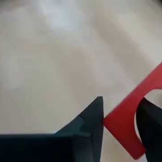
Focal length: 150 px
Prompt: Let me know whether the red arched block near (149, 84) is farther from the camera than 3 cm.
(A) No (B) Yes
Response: B

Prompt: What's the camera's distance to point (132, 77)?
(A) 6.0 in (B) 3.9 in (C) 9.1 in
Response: C

